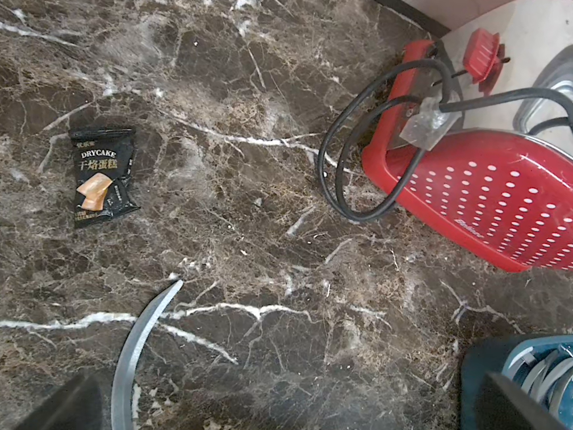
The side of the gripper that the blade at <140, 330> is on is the left.
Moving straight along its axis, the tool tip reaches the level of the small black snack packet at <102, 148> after two hundred thirty-nine millimetres.
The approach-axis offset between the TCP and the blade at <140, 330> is one hundred eighty-three millimetres.
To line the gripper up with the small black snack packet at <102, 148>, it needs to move one hundred fifty-nine millimetres to the left.
